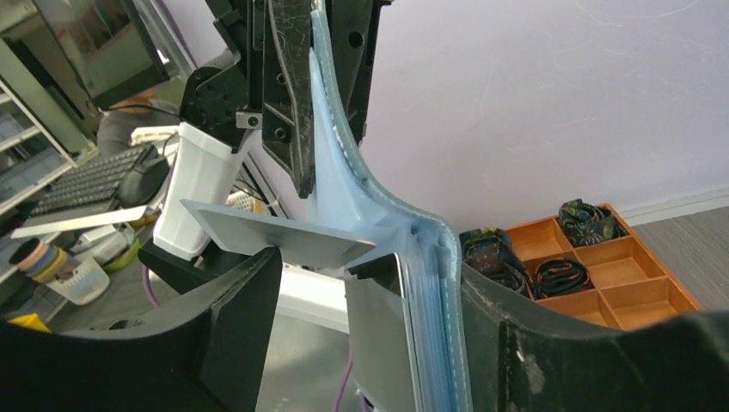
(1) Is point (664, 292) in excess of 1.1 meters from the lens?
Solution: no
